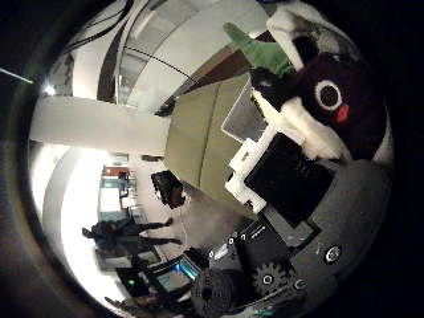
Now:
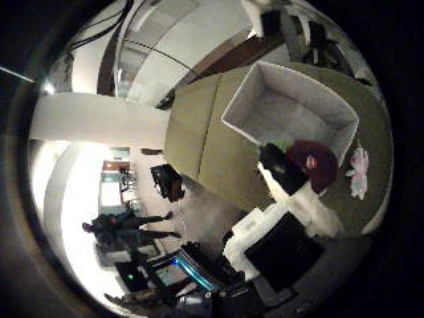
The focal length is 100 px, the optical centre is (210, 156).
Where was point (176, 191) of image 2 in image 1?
[177, 198]
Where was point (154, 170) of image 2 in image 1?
[154, 176]
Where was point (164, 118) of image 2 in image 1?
[165, 125]
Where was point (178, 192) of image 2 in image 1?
[178, 199]
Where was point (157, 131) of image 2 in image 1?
[157, 138]
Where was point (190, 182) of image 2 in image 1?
[190, 189]
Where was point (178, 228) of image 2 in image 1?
[178, 235]
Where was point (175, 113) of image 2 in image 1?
[175, 120]
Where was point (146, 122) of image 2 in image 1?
[146, 129]
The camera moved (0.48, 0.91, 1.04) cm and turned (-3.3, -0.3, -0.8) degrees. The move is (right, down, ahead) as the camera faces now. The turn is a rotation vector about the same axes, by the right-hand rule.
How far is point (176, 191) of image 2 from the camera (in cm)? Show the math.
Match in image 1: (177, 198)
Lens distortion: small
Without the rotation = (177, 198) rotated by (3.3, 0.3, 0.8) degrees = (178, 191)
Parallax in x = 178 - 176 = 2 px, too small to triangulate
Depth: about 114.1 cm
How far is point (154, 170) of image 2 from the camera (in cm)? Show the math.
Match in image 1: (154, 176)
Lens distortion: too large to triangulate
Depth: about 110.4 cm
